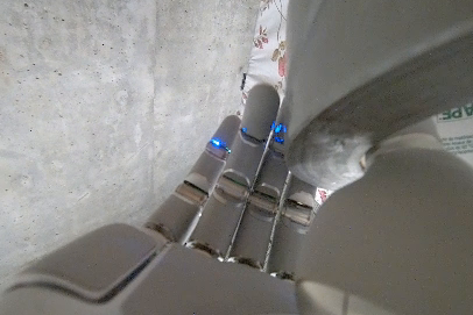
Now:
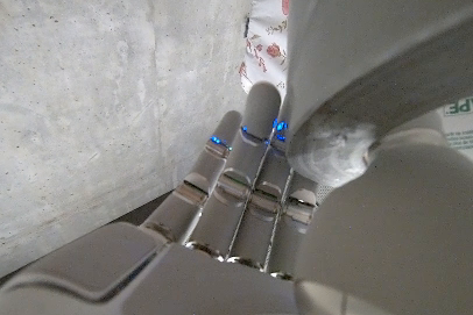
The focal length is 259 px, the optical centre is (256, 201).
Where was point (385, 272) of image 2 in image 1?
moved
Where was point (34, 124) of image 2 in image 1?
[26, 168]
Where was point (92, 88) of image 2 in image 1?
[89, 133]
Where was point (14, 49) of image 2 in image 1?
[15, 99]
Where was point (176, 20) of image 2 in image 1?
[176, 72]
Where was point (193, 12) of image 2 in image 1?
[193, 64]
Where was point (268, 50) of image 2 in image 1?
hidden
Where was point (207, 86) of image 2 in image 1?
[202, 128]
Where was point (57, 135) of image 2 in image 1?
[49, 177]
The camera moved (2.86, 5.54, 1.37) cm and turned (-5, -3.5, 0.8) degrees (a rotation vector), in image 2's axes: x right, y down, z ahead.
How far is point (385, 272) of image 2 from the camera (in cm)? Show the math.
In image 1: it moved, so can't triangulate
Depth by eye ≈ 4.9 cm
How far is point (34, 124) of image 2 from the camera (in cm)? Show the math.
In image 1: (26, 168)
Lens distortion: small, but non-square pixels can throw off triangulation
Depth by eye ≈ 66.4 cm
